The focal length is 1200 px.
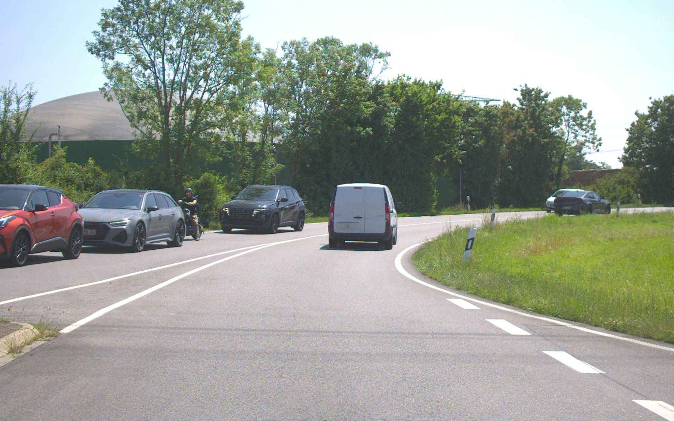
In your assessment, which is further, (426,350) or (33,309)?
(33,309)

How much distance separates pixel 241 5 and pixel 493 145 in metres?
32.0

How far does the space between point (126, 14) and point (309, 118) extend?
16.4 m

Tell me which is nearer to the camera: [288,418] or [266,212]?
[288,418]

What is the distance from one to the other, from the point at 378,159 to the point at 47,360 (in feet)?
171

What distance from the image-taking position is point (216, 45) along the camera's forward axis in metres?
47.9

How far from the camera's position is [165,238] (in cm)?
2952

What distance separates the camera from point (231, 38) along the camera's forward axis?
44368 millimetres

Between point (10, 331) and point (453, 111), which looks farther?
point (453, 111)

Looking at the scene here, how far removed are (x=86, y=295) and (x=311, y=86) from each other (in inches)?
1585

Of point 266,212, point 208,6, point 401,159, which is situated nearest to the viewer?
point 266,212

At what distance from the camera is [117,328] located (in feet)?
43.0

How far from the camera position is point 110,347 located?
11647 millimetres

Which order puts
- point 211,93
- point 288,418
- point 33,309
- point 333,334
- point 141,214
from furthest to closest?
point 211,93 → point 141,214 → point 33,309 → point 333,334 → point 288,418

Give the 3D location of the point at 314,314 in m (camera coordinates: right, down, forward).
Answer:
(-0.29, 1.31, 15.30)

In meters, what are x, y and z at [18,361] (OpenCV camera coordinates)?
(-2.81, 1.32, 10.60)

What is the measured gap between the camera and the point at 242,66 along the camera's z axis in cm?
4399

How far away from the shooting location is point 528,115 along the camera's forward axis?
79.6 m

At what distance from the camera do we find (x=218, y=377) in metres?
10.0

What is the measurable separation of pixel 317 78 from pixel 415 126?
28.2ft

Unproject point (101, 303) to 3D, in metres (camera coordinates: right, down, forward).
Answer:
(-3.07, 1.21, 15.68)

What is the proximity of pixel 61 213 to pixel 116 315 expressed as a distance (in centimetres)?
989

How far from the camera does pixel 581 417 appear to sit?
28.1ft
